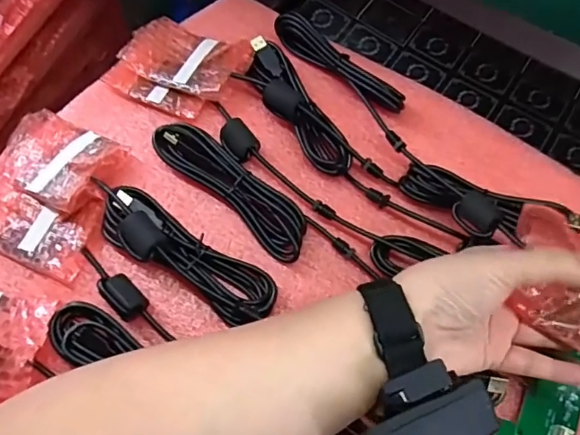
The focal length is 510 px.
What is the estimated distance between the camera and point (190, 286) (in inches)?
14.87

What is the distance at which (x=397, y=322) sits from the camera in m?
0.276

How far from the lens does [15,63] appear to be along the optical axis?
629 mm

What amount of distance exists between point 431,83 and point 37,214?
2.077 feet

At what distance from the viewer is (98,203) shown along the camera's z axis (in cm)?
39.6

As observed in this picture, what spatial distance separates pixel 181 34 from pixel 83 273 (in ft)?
0.759

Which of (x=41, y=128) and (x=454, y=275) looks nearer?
(x=454, y=275)

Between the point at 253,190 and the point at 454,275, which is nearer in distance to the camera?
the point at 454,275

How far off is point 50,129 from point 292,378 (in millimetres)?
293

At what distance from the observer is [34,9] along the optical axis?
2.031 feet

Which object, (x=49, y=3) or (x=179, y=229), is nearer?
(x=179, y=229)

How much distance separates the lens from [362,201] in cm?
42.0

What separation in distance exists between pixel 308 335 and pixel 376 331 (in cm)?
3.8

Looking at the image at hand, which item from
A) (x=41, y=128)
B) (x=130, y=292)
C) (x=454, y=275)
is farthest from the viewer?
(x=41, y=128)

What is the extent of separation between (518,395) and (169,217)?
11.53 inches

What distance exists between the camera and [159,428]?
0.809 feet

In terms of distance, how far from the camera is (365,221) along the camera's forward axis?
41.3cm

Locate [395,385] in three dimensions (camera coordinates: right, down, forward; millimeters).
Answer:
(54, 86, 260)

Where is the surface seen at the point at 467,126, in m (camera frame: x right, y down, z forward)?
(0.163, -0.084, 0.463)

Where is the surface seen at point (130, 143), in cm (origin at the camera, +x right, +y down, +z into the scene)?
(-13.2, -6.1, 43.2)

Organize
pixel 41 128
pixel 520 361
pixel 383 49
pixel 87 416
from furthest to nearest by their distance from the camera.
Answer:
pixel 383 49
pixel 41 128
pixel 520 361
pixel 87 416

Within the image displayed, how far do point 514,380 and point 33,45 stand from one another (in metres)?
0.636

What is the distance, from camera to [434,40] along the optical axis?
33.39 inches
